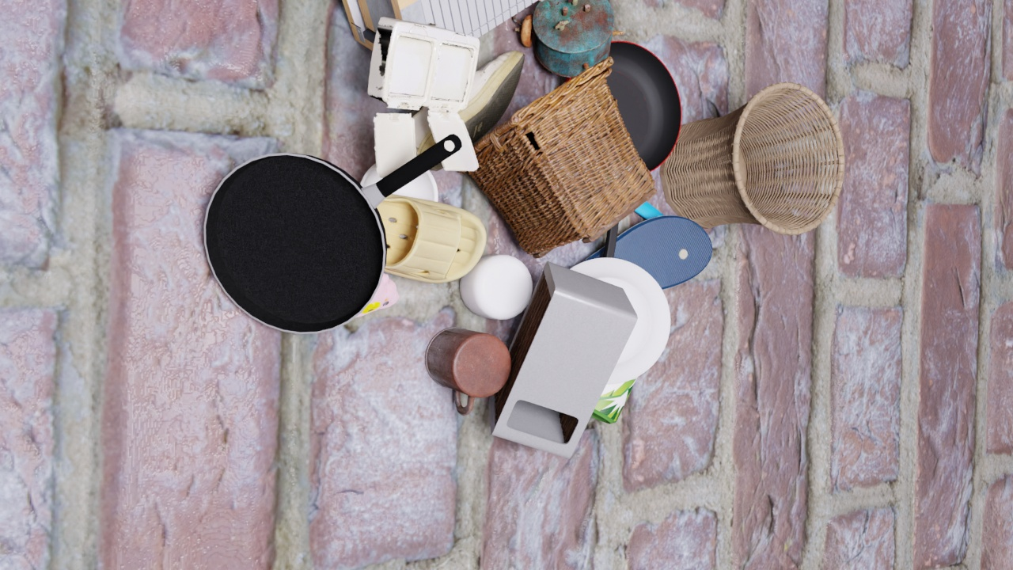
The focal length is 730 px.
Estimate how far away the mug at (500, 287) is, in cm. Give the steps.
Edges: (459, 287), (533, 287)
Actual size across the line of sight ≈ 10.7 cm
Size in the image = 533 - 459 = 74 px
Distance from the camera = focal length × actual size / size in the image = 730 × 10.7 / 74 = 105.6 cm
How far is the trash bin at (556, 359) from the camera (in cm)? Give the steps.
Edges: (596, 278), (523, 445)
Actual size across the line of sight ≈ 25.1 cm
Size in the image = √((596 - 523)² + (445 - 278)²) = 182 px
Distance from the camera = focal length × actual size / size in the image = 730 × 25.1 / 182 = 100.7 cm
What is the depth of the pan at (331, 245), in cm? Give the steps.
Edges: (215, 278), (459, 139)
Actual size across the line of sight ≈ 33.8 cm
Size in the image = √((459 - 215)² + (278 - 139)²) = 281 px
Distance from the camera = focal length × actual size / size in the image = 730 × 33.8 / 281 = 87.8 cm
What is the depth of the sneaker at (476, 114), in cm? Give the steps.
Edges: (507, 52), (424, 151)
Actual size across the line of sight ≈ 17.9 cm
Size in the image = √((507 - 424)² + (151 - 52)²) = 129 px
Distance from the camera = focal length × actual size / size in the image = 730 × 17.9 / 129 = 101.3 cm
